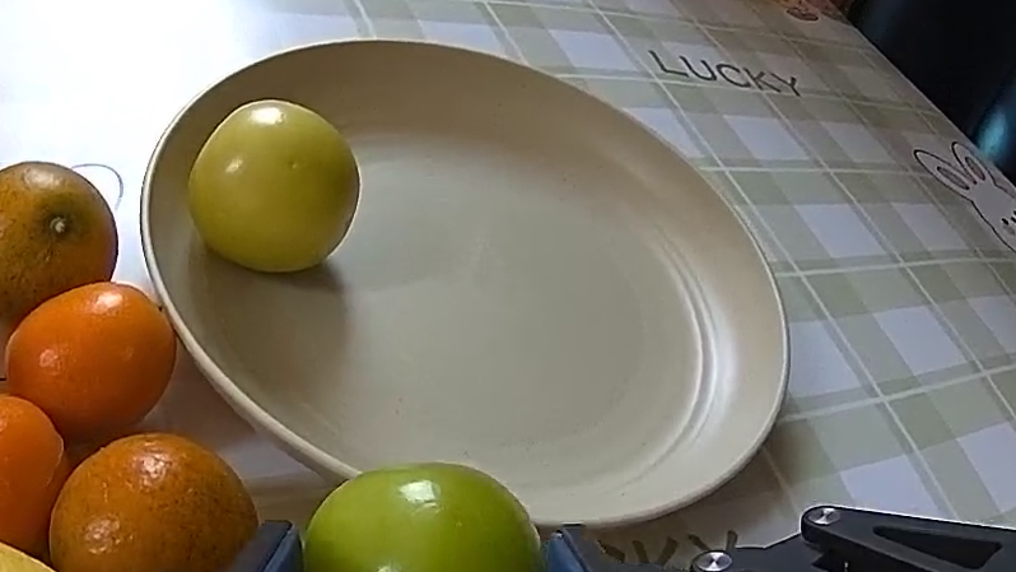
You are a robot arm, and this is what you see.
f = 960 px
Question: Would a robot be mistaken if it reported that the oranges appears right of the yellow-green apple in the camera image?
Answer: yes

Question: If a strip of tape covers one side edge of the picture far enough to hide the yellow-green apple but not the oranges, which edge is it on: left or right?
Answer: right

